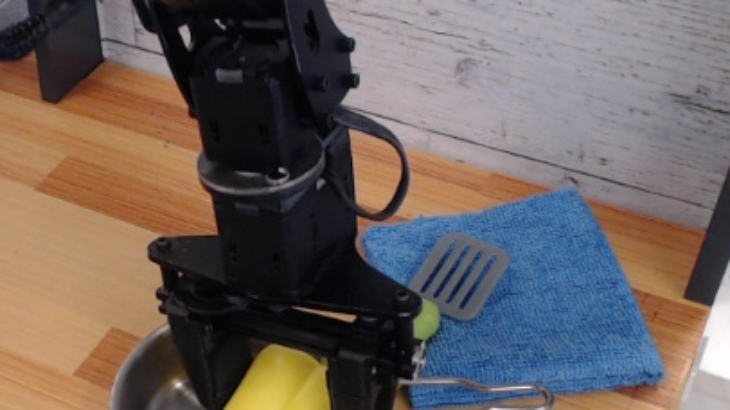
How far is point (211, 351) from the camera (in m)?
0.397
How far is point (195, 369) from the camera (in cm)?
40.0
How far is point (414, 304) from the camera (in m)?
0.344
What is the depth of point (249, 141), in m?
0.325
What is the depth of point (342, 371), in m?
0.357
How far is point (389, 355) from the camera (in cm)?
35.5
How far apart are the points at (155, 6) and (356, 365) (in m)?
0.128
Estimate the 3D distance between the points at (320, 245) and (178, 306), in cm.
5.8
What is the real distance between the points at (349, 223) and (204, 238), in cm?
5.3
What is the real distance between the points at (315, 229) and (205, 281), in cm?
5.4
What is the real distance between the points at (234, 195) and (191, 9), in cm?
5.9
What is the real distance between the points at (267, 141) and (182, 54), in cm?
3.7
